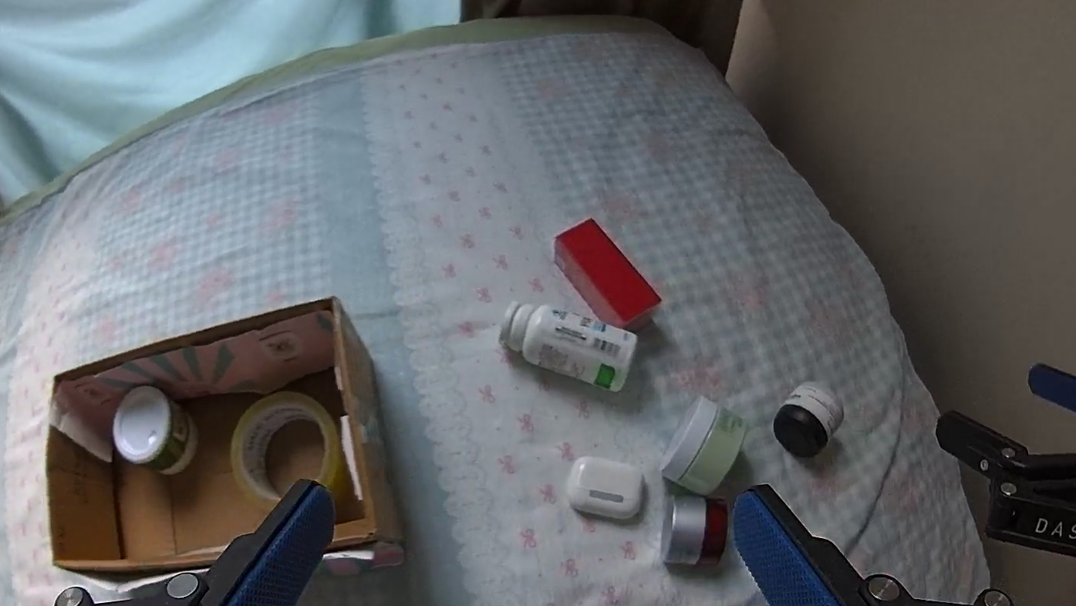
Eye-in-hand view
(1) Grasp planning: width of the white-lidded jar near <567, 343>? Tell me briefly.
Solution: I'd say 4.7 centimetres.
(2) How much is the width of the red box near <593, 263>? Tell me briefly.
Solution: About 5.0 centimetres, judging by the image.
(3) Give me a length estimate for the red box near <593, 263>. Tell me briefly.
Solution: Approximately 10.6 centimetres.
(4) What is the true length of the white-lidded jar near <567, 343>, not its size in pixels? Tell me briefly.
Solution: 10.3 centimetres or so.
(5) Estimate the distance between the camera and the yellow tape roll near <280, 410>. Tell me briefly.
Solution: Its depth is about 33.1 centimetres.
